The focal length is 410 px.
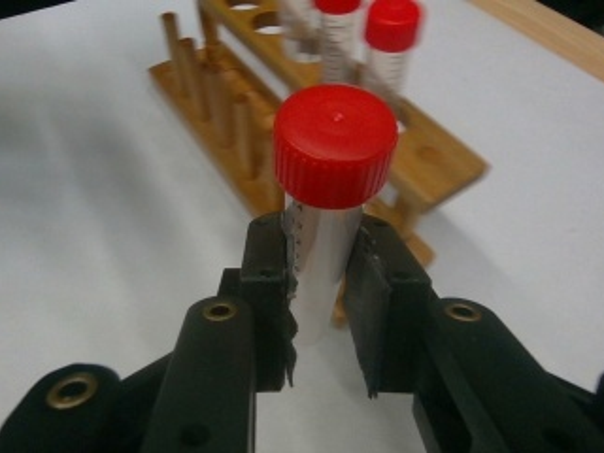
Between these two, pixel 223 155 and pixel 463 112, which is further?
pixel 463 112

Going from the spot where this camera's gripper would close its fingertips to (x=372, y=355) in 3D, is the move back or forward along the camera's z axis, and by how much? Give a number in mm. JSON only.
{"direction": "back", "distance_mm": 31}

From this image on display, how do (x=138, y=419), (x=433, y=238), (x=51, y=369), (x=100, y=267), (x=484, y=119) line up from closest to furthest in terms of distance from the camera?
(x=138, y=419) → (x=51, y=369) → (x=100, y=267) → (x=433, y=238) → (x=484, y=119)

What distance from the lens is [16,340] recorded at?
0.666ft

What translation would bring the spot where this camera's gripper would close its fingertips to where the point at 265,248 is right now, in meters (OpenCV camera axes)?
(-0.010, -0.002, -0.026)

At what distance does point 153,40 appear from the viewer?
0.356m

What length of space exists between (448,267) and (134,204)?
19.5 centimetres

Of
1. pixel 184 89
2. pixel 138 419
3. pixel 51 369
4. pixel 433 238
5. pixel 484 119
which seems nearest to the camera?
pixel 138 419

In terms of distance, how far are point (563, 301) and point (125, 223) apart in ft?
0.841

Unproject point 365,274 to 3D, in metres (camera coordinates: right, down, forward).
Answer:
(0.013, 0.010, 0.085)

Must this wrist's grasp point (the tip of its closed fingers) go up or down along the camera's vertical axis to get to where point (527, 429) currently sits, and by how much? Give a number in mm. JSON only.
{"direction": "down", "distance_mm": 17}

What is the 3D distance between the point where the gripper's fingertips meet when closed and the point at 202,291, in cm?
12.9

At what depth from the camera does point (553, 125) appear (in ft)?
1.023

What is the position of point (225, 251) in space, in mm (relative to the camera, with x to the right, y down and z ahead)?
(-45, 15, 240)

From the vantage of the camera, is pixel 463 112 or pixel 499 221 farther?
pixel 463 112

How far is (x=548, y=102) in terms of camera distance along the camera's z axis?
0.326 meters

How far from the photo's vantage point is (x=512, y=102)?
325 millimetres

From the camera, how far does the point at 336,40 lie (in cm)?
17.4

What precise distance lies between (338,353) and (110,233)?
0.499 feet

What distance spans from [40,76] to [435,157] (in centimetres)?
32.3

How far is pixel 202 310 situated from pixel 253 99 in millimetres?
245

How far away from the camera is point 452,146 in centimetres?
17.4

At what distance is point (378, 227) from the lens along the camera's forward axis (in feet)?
0.320

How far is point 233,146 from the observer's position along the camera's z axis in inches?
10.46

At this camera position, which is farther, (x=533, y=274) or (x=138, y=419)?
(x=533, y=274)

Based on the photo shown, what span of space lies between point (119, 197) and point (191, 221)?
5.3 cm

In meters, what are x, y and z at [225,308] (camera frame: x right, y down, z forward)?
(-0.014, 0.014, 0.072)
